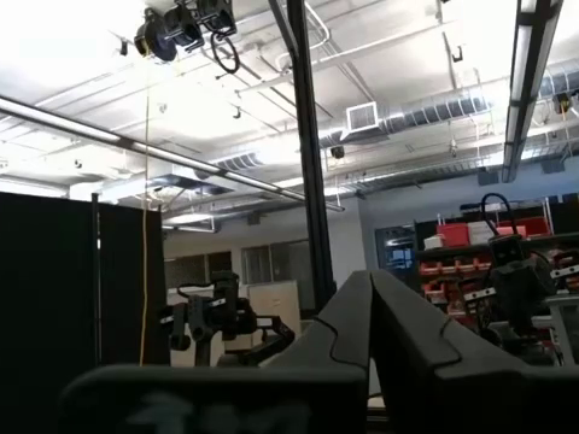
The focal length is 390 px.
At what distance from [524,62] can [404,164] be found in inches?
86.18

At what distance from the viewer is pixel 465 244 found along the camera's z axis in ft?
7.80

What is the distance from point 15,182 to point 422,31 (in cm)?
444.0

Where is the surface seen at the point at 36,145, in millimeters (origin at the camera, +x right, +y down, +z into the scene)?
(-2426, -693, 3996)

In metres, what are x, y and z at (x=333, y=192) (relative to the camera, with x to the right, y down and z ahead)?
(0.579, -0.317, 4.998)

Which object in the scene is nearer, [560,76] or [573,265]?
[573,265]

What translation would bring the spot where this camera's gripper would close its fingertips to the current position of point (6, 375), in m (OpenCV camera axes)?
(-1.297, 0.702, 1.775)

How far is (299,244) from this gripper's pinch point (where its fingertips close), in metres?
4.79

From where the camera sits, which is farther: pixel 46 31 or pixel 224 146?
pixel 224 146

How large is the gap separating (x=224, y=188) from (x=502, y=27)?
3380 mm

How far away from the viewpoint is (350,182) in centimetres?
490.0

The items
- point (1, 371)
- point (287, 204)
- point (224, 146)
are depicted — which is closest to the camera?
point (1, 371)

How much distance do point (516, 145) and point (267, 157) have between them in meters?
2.76

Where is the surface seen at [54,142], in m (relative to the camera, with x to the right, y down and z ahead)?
(-2.259, -0.719, 3.995)

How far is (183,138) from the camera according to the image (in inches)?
162.12

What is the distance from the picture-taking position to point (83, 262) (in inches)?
89.78

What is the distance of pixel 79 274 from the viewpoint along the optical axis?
7.356 feet

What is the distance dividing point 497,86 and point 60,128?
395.6cm

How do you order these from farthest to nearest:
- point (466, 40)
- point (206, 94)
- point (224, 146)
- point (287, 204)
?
point (287, 204) > point (224, 146) > point (206, 94) > point (466, 40)

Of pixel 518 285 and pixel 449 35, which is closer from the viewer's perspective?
pixel 518 285

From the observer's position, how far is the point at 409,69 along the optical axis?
3.34 metres

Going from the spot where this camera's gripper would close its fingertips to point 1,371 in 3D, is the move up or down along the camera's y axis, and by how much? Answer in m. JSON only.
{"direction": "down", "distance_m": 0.679}

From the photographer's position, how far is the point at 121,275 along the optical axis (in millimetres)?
2460

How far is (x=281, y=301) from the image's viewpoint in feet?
12.88

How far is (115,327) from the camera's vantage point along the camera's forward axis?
7.747 ft

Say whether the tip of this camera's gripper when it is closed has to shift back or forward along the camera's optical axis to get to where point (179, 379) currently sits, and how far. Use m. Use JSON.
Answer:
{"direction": "back", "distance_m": 0.072}

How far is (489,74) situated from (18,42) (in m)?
3.73
